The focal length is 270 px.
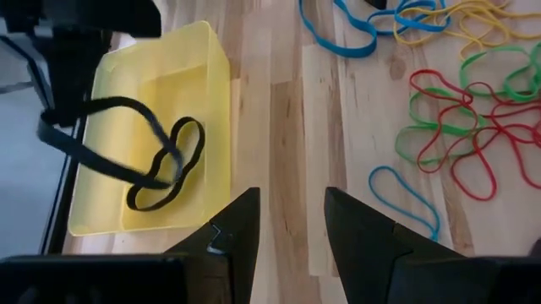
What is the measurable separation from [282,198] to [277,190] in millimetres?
12

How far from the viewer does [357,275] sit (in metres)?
0.077

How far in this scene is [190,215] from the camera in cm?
34.2

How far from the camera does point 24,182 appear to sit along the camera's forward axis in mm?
1966

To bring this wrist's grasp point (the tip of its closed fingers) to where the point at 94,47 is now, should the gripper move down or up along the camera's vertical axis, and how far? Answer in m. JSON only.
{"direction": "up", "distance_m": 0.103}

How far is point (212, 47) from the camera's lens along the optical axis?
34.2 cm

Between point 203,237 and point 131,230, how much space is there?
0.357 m

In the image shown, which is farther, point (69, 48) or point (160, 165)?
point (160, 165)

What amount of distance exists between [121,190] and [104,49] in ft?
0.752

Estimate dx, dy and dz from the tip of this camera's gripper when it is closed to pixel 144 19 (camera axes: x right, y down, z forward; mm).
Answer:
(-109, -124, 100)

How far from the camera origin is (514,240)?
0.232m

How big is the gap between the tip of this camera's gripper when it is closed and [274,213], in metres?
0.206

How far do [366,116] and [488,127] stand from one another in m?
0.114

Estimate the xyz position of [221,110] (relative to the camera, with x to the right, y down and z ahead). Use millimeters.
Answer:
(-64, -55, 345)

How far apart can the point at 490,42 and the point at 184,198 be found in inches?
15.37

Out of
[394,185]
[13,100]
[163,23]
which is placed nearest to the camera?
[394,185]

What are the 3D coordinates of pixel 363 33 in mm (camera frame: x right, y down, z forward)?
(113, -151, 339)

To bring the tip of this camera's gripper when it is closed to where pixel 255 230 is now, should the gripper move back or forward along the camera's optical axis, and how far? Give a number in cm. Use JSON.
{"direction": "back", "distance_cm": 1.9}

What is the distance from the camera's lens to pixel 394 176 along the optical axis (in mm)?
279

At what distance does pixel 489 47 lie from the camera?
11.17 inches

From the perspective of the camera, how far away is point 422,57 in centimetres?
30.5

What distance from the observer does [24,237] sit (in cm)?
179.6

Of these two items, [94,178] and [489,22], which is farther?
[94,178]

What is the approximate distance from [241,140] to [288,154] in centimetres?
6.7

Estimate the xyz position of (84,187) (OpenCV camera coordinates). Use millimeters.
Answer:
(-238, 43, 345)

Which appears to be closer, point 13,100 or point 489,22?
point 489,22

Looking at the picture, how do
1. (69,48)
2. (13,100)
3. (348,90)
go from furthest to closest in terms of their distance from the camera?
(13,100) → (348,90) → (69,48)
